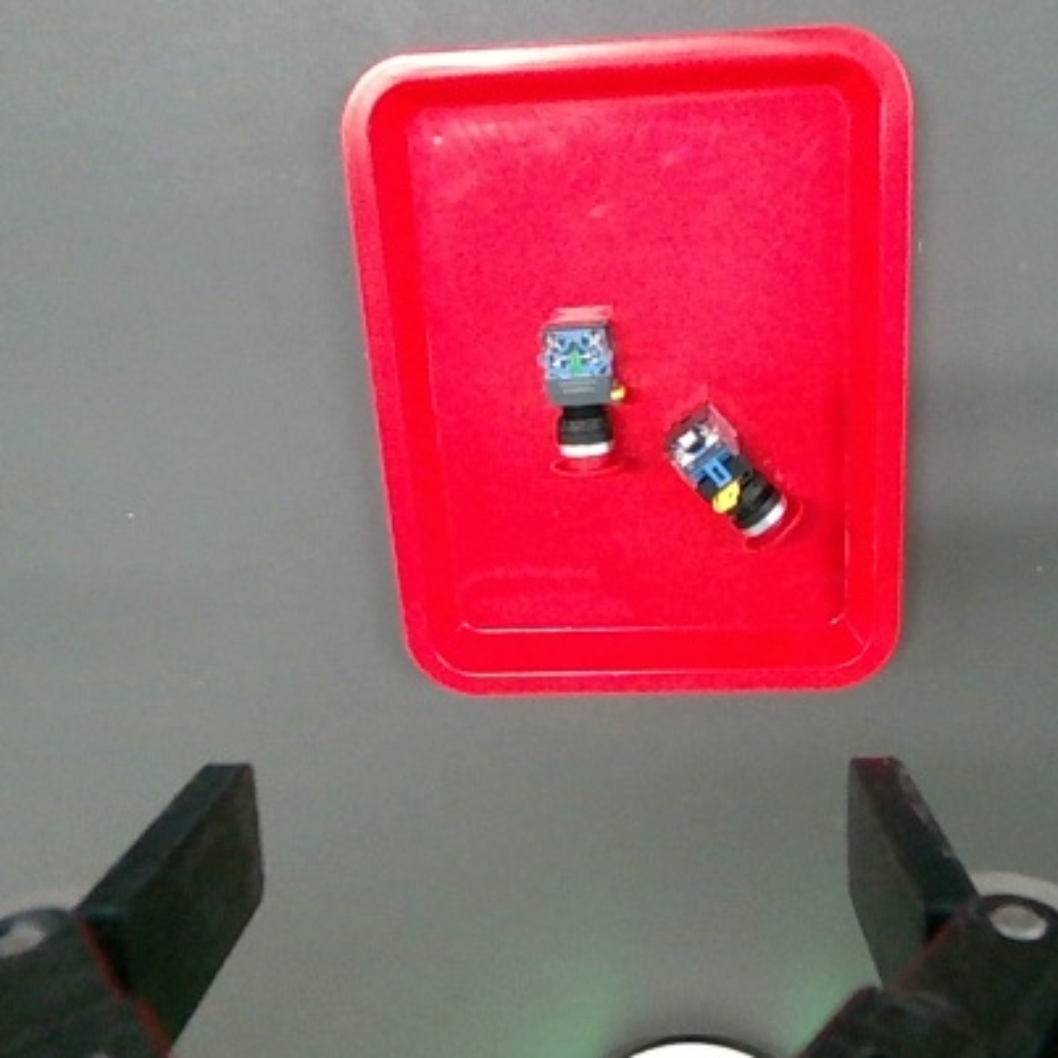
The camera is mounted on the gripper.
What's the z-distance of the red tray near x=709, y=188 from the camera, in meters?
about 0.504 meters
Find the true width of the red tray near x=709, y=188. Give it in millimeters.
about 263 millimeters
